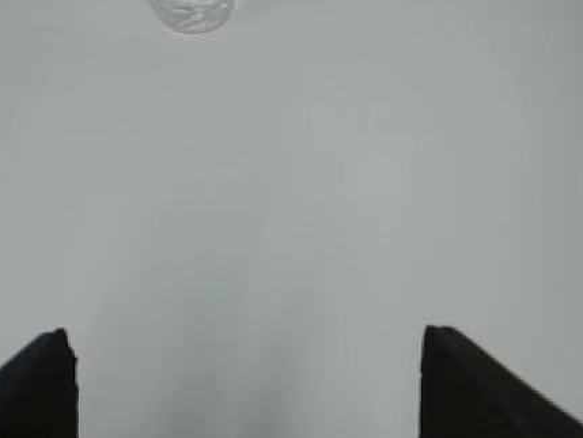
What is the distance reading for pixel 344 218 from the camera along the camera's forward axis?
42.1cm

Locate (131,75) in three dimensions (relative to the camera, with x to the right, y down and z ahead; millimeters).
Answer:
(-119, -106, 491)

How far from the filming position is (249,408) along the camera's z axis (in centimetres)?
34.5

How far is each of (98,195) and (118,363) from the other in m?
0.120

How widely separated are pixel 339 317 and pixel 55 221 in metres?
0.185

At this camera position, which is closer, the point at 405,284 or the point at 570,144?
the point at 405,284

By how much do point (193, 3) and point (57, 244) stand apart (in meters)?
0.214

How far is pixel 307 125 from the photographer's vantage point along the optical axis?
0.468 meters

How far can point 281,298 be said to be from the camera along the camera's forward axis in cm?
38.5

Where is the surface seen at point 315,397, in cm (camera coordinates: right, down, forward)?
(1.3, 9.4, 35.1)

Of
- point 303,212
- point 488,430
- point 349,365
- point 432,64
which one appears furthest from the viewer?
point 432,64

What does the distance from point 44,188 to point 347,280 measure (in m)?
0.203

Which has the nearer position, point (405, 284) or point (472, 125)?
point (405, 284)

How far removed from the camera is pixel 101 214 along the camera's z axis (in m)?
0.415

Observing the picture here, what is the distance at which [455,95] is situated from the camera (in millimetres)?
491

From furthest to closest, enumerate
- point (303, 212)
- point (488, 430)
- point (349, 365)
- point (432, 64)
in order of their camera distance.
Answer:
1. point (432, 64)
2. point (303, 212)
3. point (349, 365)
4. point (488, 430)

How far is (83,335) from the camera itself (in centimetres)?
36.5

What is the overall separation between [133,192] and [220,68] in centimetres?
12.9

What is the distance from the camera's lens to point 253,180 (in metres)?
0.437

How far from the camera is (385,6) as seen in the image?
55.1 cm

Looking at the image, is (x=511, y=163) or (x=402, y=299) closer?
(x=402, y=299)

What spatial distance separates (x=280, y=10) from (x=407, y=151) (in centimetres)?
17.3

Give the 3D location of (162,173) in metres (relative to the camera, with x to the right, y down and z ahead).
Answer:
(-0.085, -0.030, 0.437)
